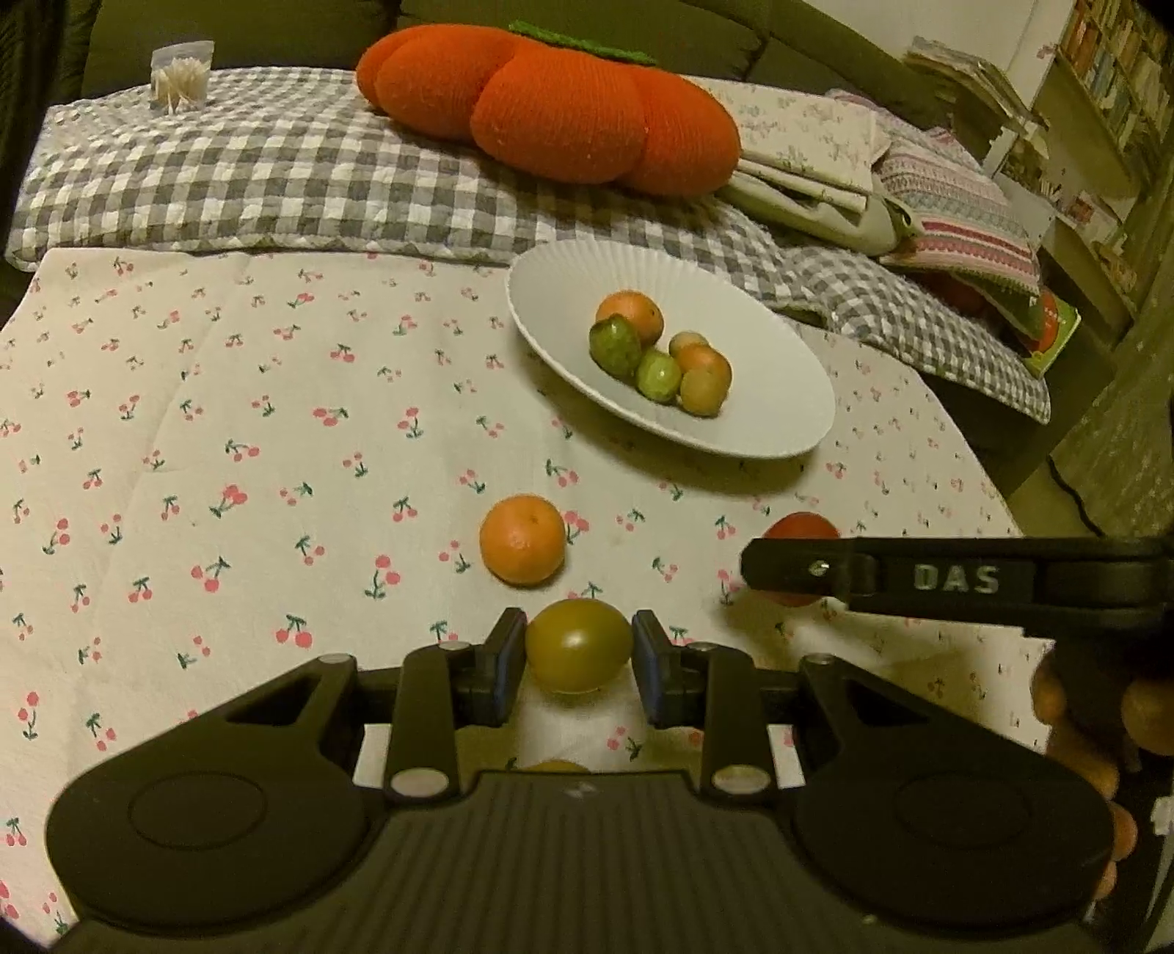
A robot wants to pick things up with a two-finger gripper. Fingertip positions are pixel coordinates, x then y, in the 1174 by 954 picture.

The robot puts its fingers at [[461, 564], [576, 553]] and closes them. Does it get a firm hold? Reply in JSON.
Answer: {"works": true}

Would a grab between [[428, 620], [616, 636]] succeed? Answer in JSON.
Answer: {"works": false, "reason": "misses"}

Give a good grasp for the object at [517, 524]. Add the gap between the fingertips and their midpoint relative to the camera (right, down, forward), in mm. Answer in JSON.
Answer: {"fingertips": [[453, 528], [583, 575]], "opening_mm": 56, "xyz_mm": [-24, 24, 217]}

